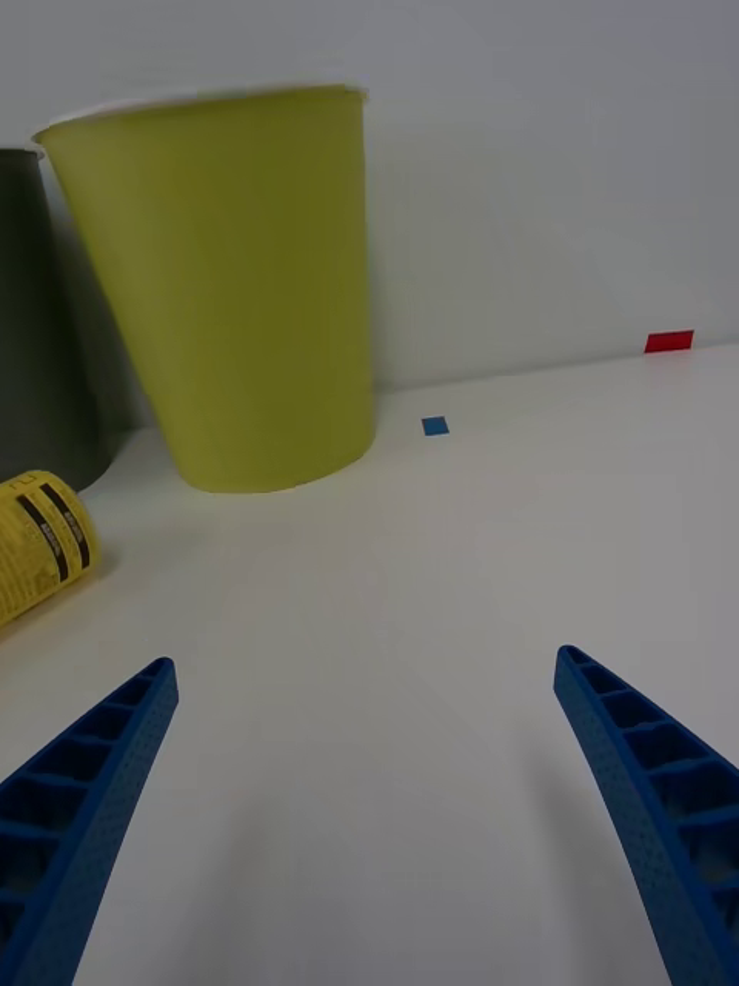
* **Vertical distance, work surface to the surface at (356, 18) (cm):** 28.7
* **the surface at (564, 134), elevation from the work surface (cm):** 19.4
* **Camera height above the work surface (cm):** 17.7
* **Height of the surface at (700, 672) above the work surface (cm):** 0.0
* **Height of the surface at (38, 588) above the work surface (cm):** 1.8
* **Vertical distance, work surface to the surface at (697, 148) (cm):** 17.0
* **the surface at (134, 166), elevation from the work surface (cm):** 20.3
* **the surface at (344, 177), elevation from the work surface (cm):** 18.4
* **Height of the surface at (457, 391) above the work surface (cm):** 0.0
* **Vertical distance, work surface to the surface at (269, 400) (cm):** 6.4
